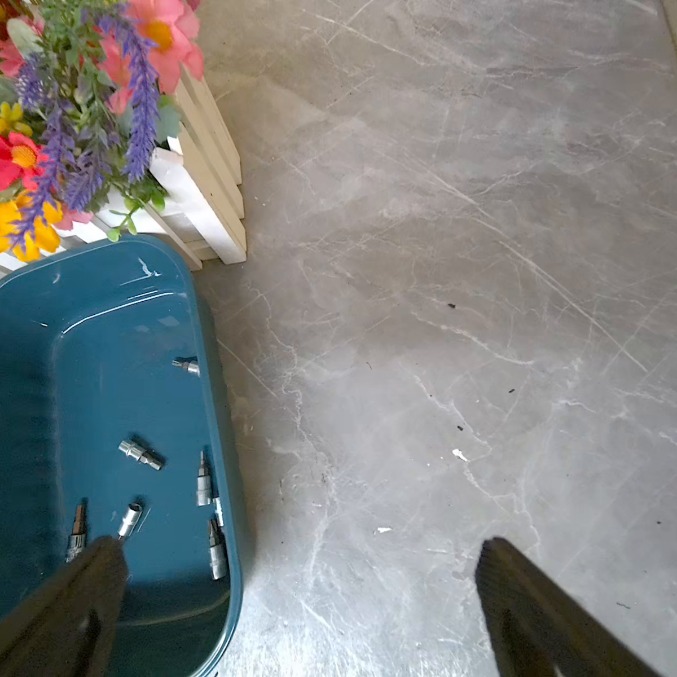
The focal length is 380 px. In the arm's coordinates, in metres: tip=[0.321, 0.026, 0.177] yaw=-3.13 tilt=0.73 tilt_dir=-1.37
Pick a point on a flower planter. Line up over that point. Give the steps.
Flower planter: at (203, 175)
Where the gripper would land: (337, 487)
Error right in the image ≈ -0.072 m
Error up in the image ≈ 0.172 m
Image right, in the arm's axes = (cos(yaw), sin(yaw)) = (cos(-3.13), sin(-3.13)) = (-1.000, -0.012)
Image up, in the arm's axes = (-sin(yaw), cos(yaw)) = (0.012, -1.000)
Move = error right · image right + error up · image up = -0.072 · (-1.000, -0.012) + 0.172 · (0.012, -1.000) = (0.074, -0.171) m
New position = tip + move = (0.321, 0.026) + (0.074, -0.171) = (0.395, -0.145) m
Length of the move = √(0.074² + (-0.171)²) = 0.186 m
Lined up before moving (within 0.02 m)? 0.186 ≥ 0.02, so no
